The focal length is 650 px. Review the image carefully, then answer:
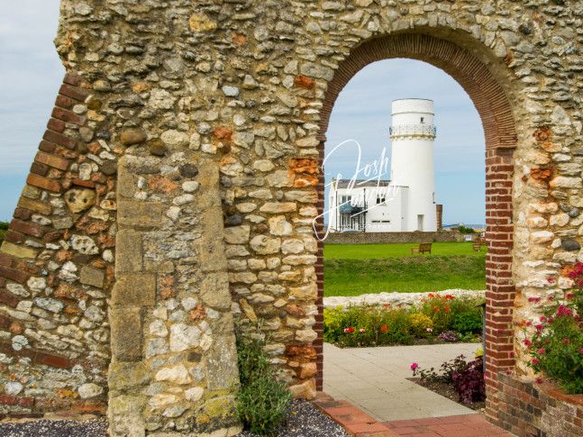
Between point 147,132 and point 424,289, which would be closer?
point 147,132

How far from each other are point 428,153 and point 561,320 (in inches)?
1014

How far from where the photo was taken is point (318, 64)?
5691 millimetres

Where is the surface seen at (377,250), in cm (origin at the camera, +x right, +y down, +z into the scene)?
(295, 108, 2234)

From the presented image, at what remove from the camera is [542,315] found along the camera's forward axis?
5.93 m

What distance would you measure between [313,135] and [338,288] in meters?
10.4

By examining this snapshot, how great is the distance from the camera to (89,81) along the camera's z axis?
17.7 feet

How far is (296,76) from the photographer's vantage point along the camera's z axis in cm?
567

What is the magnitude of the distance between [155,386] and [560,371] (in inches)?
128

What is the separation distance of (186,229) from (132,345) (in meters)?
0.93

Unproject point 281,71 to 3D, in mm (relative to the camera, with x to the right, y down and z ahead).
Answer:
(-82, -1273, 5647)

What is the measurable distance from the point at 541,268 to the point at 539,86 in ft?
5.69

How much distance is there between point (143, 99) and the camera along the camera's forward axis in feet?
17.9

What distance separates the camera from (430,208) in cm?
3078

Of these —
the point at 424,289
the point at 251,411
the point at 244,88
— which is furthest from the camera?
the point at 424,289

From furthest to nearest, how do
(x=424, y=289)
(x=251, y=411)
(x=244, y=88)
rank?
(x=424, y=289)
(x=244, y=88)
(x=251, y=411)

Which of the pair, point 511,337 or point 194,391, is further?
point 511,337

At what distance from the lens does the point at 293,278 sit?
5.69 metres

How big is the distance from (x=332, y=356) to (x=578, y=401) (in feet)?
16.4

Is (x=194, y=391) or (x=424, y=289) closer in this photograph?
(x=194, y=391)

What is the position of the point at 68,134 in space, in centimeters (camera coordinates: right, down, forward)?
(-175, -67, 536)

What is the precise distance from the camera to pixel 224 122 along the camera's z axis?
18.3 feet

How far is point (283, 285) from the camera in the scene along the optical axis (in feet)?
18.6
